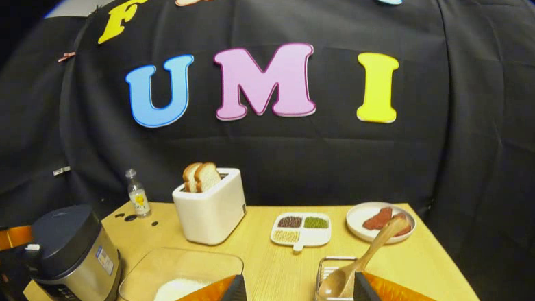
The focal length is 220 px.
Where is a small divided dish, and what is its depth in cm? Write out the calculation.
Location: (303, 228)
Edge pixels: (270, 232), (331, 232)
Span in the image = 331 − 270 = 61 px
Real span ≈ 16.4 cm
Depth = focal length × real span / span in the image = 220 × 16.4 / 61 = 59.1 cm
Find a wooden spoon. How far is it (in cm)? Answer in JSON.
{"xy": [336, 284], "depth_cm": 31.8}
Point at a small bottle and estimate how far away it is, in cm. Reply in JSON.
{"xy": [135, 188], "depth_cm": 61.7}
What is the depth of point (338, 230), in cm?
59.6
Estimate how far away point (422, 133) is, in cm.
81.1
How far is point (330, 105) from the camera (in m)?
0.748
